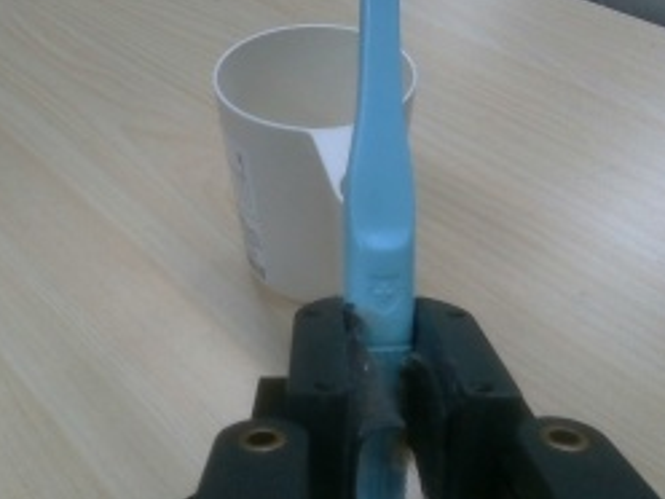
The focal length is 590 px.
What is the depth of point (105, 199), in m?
0.312
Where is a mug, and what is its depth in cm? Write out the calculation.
Pixel: (288, 73)
Edges: (286, 28), (286, 296)
Size in the image = 296 - 28 = 268 px
Actual size ≈ 11.1 cm
Depth = focal length * actual size / size in the image = 590 * 11.1 / 268 = 24.4 cm
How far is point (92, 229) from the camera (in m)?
0.299
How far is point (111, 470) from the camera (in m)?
0.222
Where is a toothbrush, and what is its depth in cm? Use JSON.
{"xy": [382, 186], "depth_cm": 9.5}
